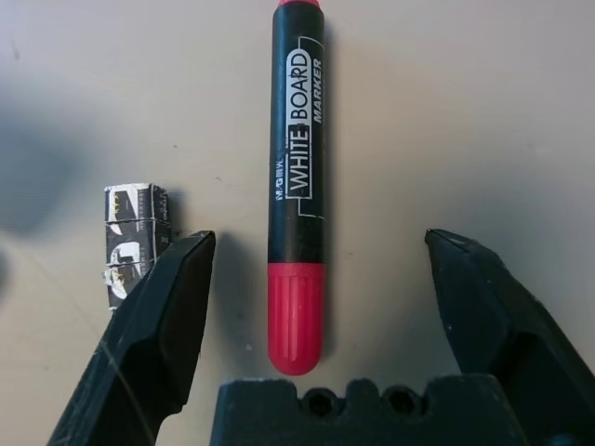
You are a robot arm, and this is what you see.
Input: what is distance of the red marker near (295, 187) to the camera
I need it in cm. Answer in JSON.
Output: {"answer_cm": 11.0}
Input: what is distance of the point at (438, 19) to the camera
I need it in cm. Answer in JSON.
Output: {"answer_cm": 12.7}
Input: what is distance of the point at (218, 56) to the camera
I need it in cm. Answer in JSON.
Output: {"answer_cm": 13.4}
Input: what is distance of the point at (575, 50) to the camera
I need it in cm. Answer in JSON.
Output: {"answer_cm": 11.9}
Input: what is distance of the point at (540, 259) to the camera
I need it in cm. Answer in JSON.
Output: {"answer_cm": 10.8}
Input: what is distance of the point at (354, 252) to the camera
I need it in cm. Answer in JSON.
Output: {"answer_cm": 11.5}
